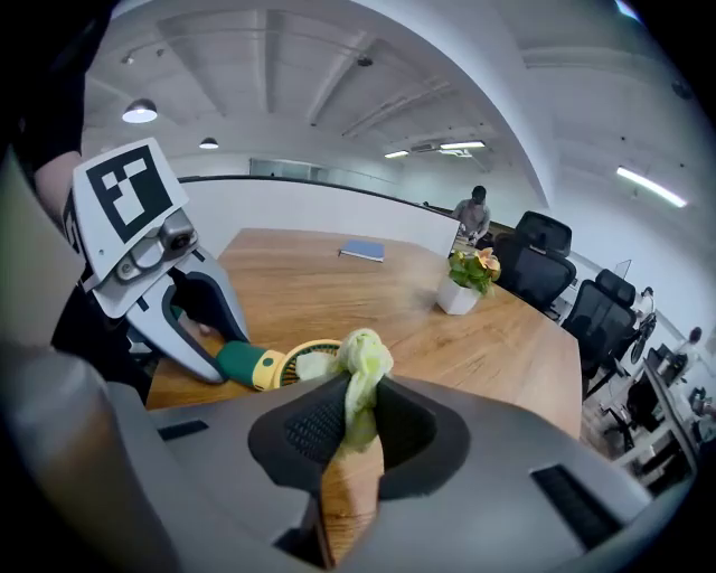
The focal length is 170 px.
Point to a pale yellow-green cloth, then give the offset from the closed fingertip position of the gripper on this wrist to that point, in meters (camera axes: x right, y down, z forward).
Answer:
[360, 363], offset (0.007, -0.007, -0.006)

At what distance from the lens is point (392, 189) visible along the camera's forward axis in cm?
565.6

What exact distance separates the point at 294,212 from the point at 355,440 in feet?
2.726

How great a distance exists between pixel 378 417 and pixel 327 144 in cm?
643.9

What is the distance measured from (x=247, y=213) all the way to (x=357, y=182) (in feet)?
18.722

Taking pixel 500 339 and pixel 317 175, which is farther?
pixel 317 175

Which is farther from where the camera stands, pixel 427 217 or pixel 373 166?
pixel 373 166

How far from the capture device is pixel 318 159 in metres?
4.524

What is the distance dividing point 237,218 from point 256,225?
9.1 centimetres

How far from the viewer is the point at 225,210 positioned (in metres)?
0.575

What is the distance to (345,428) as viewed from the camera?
0.292 ft

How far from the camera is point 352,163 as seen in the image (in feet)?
15.965

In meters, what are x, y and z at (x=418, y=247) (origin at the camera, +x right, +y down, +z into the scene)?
(0.341, -0.250, 0.955)

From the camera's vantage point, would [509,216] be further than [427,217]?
Yes

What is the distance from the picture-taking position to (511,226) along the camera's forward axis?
10.789 ft

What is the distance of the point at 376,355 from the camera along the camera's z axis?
0.103 meters

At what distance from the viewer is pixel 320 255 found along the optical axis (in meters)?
0.491

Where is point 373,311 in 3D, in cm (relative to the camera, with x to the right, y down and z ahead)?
(2.0, 3.7, 28.7)
